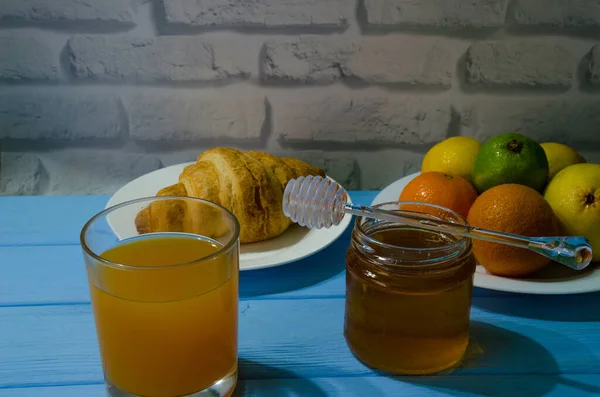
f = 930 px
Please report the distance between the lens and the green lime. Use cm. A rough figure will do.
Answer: 66
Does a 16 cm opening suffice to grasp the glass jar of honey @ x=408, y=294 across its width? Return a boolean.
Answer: true
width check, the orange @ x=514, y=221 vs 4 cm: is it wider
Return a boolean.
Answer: true
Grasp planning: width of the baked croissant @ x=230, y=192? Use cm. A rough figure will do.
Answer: 7
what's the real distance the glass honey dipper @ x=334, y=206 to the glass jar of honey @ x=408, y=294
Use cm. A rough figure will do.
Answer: 7
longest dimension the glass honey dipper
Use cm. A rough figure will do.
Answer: 19
